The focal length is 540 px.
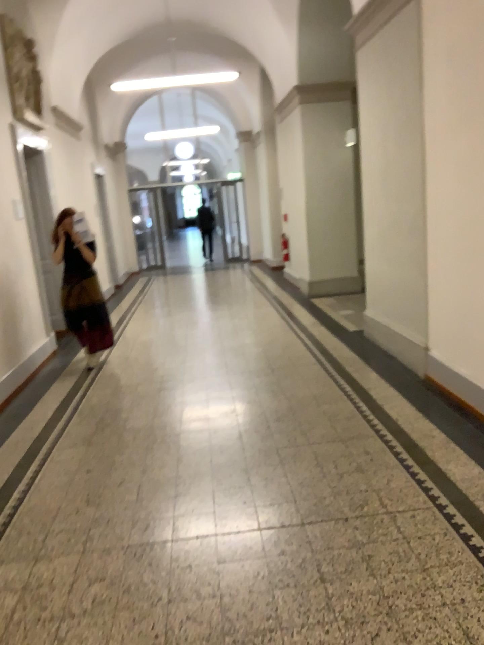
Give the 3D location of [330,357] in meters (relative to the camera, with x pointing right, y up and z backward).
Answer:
(0.80, -0.34, -4.97)

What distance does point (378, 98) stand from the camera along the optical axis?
453cm

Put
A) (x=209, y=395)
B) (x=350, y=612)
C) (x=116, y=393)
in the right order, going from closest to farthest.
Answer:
1. (x=350, y=612)
2. (x=209, y=395)
3. (x=116, y=393)

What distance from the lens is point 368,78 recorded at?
462 cm

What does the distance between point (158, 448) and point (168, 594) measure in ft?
4.55

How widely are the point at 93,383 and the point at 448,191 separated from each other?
133 inches

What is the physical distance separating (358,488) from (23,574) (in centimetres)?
161

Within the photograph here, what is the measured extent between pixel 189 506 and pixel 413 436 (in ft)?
4.75

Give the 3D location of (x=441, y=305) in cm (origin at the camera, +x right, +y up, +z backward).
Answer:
(140, 11, -384)

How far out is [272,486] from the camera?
287 cm

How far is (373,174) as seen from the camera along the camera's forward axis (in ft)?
16.1

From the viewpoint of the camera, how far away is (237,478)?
9.78 feet

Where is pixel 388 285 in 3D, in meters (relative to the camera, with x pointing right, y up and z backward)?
(1.30, 0.32, -4.86)

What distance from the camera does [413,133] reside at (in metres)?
4.02

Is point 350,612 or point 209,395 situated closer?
point 350,612

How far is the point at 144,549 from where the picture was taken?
7.95 ft

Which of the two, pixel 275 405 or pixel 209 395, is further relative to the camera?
pixel 209 395

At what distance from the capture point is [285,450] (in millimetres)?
3277

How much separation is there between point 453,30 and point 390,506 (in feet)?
9.50

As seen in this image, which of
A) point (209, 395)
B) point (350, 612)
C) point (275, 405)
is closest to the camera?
point (350, 612)

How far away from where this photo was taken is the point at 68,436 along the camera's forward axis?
12.5 feet

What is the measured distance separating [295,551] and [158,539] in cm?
63

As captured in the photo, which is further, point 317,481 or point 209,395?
point 209,395
